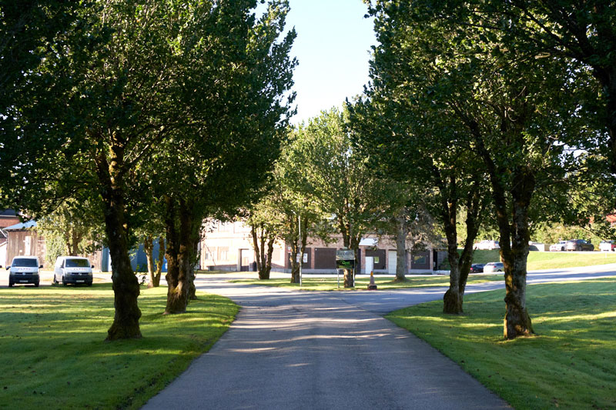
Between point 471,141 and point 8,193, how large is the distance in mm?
12556

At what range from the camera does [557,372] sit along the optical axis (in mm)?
12062

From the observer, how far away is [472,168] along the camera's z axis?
60.1ft

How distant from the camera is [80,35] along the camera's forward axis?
10891 mm

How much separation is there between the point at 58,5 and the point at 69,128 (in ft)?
7.73

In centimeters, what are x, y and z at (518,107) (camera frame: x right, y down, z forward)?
(611, -284, 1638)

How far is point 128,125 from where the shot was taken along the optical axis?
45.7ft

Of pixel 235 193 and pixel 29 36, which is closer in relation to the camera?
pixel 29 36

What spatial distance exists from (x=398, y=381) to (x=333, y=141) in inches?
1391

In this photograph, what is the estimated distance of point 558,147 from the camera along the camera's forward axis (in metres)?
14.4

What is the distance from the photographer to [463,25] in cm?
1160

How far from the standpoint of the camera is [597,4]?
953cm

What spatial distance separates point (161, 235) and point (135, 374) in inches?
1030

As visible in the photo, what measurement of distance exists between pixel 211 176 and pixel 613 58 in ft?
46.8

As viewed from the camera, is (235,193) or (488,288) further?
(488,288)

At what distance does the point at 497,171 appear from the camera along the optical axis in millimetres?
16250

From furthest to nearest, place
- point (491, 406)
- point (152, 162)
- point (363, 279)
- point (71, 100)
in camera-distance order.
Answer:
1. point (363, 279)
2. point (152, 162)
3. point (71, 100)
4. point (491, 406)

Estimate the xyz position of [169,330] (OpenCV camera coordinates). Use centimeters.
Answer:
(-442, 399, 1794)

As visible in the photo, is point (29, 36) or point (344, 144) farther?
point (344, 144)

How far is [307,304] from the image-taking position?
99.5 ft

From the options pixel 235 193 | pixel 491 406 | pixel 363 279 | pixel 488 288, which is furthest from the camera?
pixel 363 279

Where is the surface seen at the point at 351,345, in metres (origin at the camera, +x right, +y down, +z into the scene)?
(1.16, 3.74, 15.08)

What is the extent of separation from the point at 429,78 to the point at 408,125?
60.5 inches
